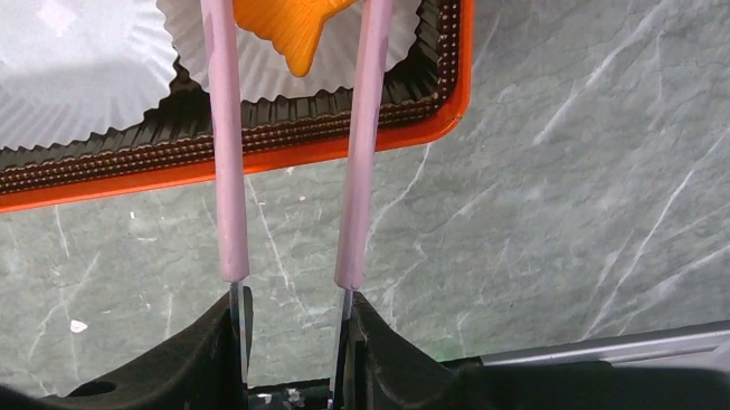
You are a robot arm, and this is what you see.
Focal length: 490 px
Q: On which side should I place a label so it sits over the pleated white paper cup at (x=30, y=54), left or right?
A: left
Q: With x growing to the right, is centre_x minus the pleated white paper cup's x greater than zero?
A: yes
